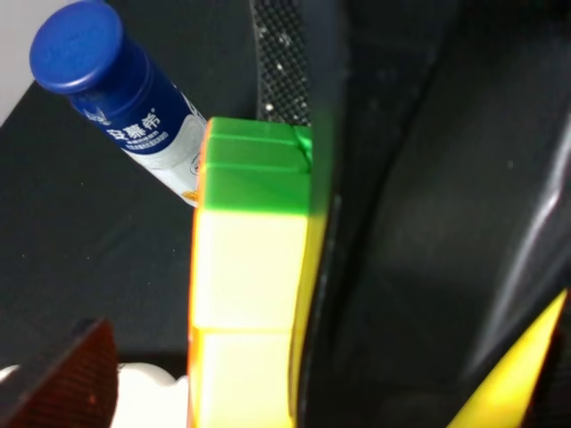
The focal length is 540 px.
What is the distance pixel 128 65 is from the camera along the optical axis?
10.00 inches

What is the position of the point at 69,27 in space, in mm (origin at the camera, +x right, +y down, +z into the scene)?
(-98, -84, 250)

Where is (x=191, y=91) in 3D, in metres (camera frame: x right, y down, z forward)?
(-0.078, -0.101, 0.455)

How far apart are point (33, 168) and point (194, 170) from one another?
7.72 inches

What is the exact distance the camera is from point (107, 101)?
0.26 m

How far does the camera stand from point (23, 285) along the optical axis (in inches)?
17.20

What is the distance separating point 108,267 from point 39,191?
0.335 feet

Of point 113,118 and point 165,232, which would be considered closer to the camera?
point 113,118

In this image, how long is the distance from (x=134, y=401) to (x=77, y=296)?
119 millimetres

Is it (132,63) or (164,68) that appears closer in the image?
(132,63)

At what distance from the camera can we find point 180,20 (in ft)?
1.59

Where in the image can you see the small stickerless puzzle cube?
(245, 277)

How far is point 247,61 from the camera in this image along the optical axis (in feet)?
1.47

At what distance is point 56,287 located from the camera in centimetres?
42.9

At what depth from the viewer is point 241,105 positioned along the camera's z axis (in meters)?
0.44

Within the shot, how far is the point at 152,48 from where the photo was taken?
482mm

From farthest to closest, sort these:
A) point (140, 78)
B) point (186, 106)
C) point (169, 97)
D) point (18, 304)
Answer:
1. point (18, 304)
2. point (186, 106)
3. point (169, 97)
4. point (140, 78)

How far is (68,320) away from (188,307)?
0.10 m
